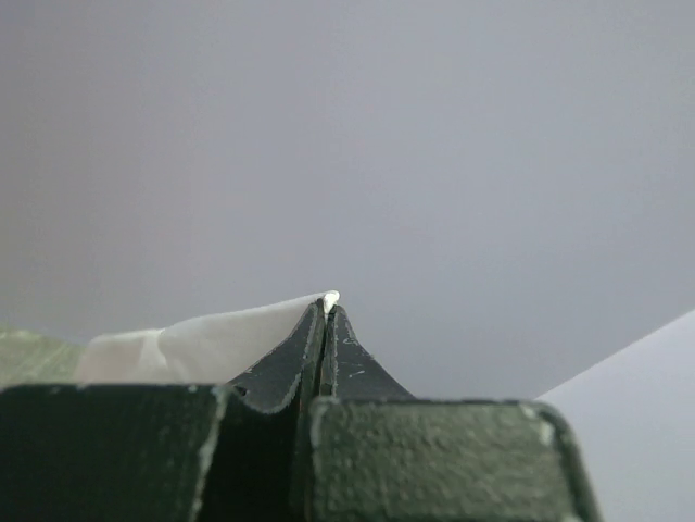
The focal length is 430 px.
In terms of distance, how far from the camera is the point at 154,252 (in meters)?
0.557

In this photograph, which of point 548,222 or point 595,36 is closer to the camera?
point 595,36

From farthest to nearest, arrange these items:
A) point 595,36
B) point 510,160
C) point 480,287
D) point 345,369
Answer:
point 480,287
point 510,160
point 595,36
point 345,369

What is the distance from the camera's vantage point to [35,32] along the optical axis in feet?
1.239

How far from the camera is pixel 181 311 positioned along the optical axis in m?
0.636

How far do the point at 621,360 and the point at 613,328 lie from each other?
97 millimetres

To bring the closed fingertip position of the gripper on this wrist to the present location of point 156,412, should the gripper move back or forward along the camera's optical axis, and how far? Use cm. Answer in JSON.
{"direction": "back", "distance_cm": 11.7}

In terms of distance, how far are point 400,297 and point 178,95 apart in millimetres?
427

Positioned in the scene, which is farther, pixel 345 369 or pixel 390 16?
pixel 390 16

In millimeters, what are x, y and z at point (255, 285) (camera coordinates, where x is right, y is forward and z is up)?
(-132, 623, -32)

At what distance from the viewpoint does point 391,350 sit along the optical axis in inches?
30.65

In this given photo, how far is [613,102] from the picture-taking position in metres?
0.499

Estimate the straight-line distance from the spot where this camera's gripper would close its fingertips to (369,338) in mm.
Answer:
609

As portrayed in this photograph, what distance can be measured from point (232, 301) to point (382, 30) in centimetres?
41.6

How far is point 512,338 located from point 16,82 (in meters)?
0.817

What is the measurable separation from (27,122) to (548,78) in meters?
0.556

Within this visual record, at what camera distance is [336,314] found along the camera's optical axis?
133 millimetres

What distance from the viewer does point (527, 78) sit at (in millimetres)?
469

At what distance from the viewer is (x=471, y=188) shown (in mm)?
561

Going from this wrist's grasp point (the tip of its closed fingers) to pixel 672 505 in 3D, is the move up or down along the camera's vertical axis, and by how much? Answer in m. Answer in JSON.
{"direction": "down", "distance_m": 0.401}

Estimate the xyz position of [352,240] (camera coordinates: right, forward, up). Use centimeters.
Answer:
(0.9, 59.2, 3.2)

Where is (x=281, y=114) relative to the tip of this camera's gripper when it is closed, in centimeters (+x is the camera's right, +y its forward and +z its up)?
(-6.4, 31.1, 17.9)

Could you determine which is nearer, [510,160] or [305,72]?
[305,72]

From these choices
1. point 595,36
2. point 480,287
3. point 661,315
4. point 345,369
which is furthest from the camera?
point 661,315

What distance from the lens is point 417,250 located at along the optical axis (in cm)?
62.2

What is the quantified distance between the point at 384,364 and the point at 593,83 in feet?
1.823

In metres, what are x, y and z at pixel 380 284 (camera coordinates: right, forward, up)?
(0.054, 0.659, -0.032)
